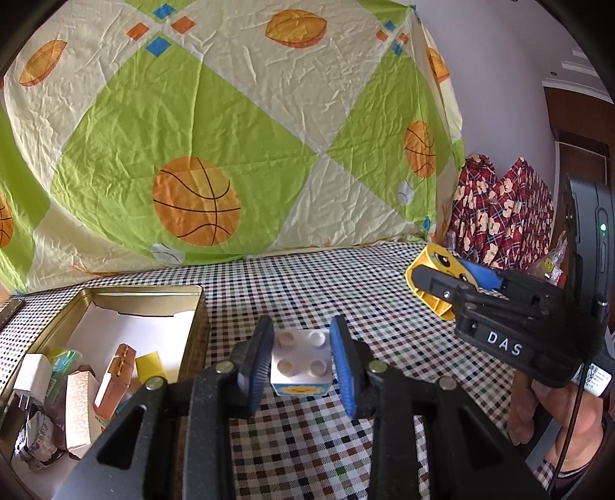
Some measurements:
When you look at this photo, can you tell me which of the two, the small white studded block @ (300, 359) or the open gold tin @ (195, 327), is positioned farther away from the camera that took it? open gold tin
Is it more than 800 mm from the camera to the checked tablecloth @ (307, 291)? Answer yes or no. No.
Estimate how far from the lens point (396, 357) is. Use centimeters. 22.6
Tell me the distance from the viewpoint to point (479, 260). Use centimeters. 63.7
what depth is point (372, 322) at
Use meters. 0.288
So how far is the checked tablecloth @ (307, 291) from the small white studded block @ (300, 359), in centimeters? 25.1
